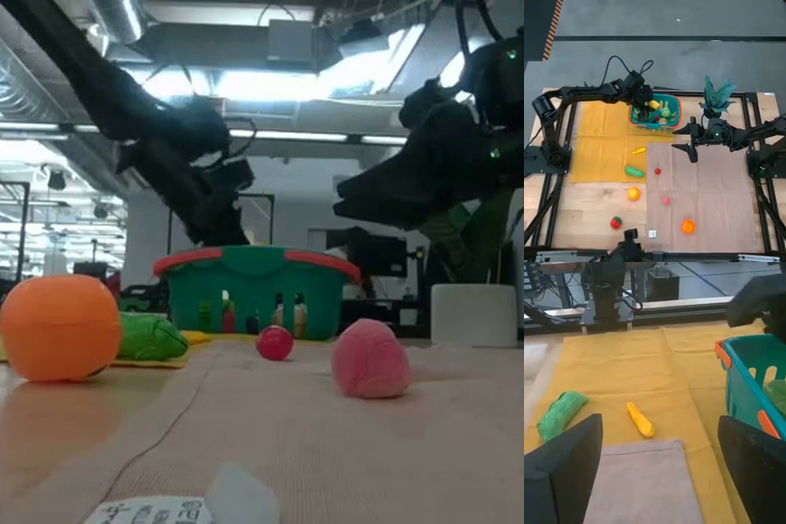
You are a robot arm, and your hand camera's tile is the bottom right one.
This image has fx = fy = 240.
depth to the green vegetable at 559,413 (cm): 29
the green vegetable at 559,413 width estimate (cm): 3
